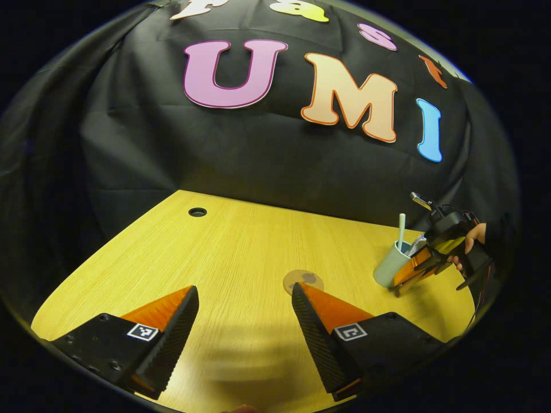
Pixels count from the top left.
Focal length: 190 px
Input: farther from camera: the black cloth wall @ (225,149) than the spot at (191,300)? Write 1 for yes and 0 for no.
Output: 1
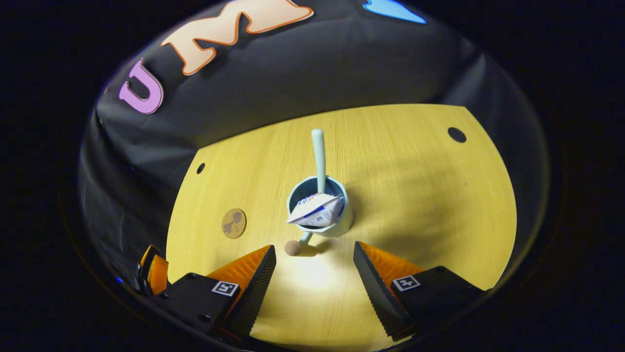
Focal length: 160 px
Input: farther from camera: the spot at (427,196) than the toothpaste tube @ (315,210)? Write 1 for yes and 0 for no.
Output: 1
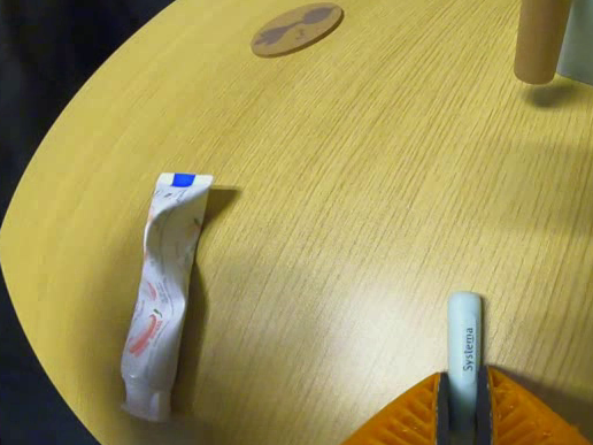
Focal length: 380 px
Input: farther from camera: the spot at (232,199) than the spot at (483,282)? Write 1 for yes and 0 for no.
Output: 1
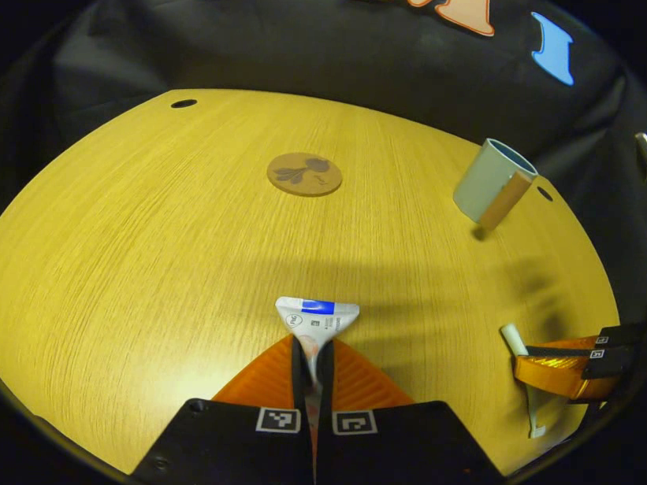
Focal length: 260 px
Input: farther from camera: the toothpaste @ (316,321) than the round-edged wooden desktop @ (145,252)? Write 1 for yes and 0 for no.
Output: 0
